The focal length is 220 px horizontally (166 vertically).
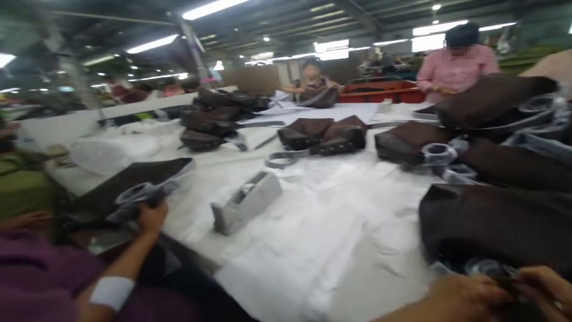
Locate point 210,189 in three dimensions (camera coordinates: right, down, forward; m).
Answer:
(-0.247, 0.118, 0.759)

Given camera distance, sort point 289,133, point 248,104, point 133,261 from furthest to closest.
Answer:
point 248,104
point 289,133
point 133,261

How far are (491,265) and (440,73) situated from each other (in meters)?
1.686

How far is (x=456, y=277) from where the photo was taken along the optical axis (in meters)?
0.347

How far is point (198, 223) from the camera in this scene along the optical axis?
25.34 inches

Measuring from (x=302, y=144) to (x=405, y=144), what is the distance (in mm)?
399

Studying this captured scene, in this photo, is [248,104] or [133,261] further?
[248,104]

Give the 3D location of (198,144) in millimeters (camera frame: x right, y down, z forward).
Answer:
(-445, -115, 1131)

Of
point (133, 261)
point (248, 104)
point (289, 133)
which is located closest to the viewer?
point (133, 261)

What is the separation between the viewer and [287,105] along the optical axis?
175.7 centimetres

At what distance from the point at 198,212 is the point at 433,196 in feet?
2.010

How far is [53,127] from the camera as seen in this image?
1.253 metres

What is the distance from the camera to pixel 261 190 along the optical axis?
0.619 m

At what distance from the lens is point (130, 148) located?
1091 millimetres

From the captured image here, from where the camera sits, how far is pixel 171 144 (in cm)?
133.7

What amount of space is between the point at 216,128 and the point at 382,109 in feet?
3.531

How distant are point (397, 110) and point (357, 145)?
71.3 centimetres

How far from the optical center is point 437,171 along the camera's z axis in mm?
658

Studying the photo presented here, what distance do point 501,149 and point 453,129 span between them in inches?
7.69

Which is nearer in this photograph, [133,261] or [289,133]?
[133,261]

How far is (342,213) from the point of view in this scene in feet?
1.801

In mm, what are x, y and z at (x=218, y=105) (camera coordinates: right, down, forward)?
(-483, -525, 1510)
